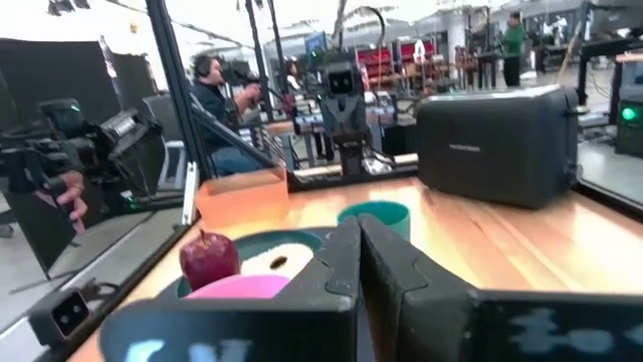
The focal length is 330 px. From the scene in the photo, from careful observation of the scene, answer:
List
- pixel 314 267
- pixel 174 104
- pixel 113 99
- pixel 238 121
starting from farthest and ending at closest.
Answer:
pixel 113 99 > pixel 238 121 > pixel 174 104 > pixel 314 267

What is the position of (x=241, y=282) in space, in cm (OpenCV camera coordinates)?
(-7.8, 10.2, 32.3)

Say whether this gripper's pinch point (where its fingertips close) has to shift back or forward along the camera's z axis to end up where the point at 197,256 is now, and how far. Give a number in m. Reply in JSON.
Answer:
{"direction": "forward", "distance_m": 0.259}

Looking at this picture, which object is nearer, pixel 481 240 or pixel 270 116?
pixel 481 240

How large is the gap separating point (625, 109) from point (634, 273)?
3595mm

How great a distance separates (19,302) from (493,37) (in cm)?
568.0

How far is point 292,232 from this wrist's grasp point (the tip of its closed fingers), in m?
0.40

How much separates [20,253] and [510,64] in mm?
6005

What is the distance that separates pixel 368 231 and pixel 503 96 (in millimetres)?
504

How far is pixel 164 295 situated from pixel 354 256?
0.44 m

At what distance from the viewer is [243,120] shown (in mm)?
2235

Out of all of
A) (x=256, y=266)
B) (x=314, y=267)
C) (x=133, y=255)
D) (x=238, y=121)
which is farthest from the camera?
(x=238, y=121)

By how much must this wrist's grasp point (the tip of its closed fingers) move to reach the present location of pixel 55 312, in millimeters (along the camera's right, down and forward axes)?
(-306, 130, 253)

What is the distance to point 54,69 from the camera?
9.444 feet

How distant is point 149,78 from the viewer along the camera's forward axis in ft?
12.38

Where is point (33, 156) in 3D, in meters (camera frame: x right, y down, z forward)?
(-0.499, -0.040, 0.563)

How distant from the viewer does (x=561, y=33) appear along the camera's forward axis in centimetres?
417.3

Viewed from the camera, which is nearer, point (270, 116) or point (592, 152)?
point (270, 116)

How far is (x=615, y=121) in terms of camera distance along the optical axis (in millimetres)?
3363

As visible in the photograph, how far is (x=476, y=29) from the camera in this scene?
14.713ft

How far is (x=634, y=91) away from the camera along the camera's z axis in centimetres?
297.0

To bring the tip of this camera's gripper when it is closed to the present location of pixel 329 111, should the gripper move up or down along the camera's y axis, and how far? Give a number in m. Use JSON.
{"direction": "up", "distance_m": 0.138}

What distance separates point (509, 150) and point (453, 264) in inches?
8.32

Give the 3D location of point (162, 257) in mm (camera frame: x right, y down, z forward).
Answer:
(-277, 138, 571)

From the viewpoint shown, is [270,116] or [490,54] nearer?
[270,116]

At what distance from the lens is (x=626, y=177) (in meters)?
2.50

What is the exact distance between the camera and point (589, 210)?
1.562 feet
